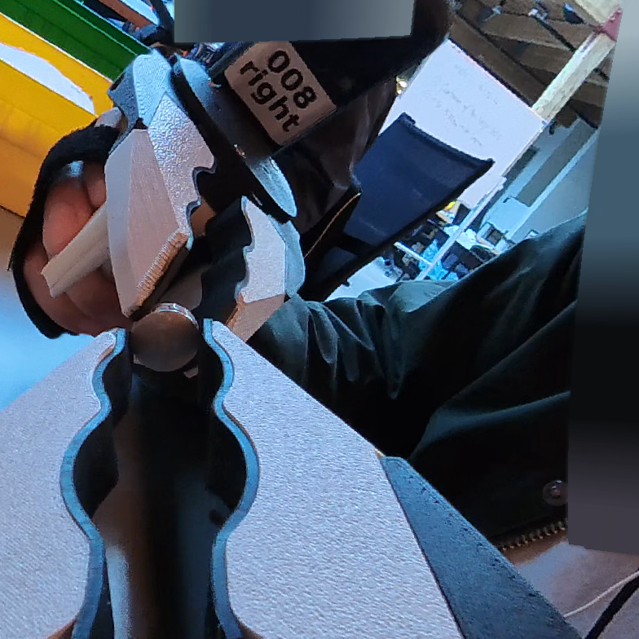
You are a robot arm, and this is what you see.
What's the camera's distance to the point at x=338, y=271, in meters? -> 1.35 m
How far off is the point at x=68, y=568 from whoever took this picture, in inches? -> 3 in
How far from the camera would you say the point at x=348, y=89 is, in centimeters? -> 27 cm
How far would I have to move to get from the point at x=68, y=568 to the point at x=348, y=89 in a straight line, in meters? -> 0.23 m
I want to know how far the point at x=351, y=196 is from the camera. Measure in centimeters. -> 135 cm
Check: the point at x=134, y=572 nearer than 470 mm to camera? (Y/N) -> Y
